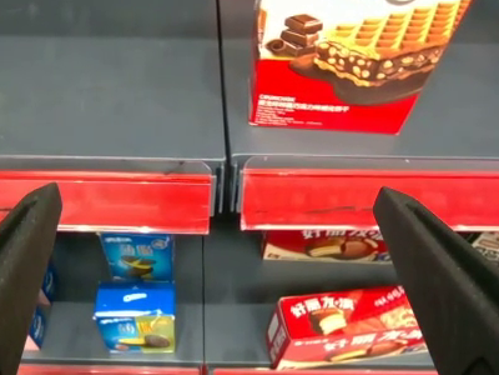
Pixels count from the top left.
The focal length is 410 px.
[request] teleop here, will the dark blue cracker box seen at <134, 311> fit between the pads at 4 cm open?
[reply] No.
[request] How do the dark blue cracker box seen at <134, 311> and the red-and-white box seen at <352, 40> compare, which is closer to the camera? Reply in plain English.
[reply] The red-and-white box is closer to the camera.
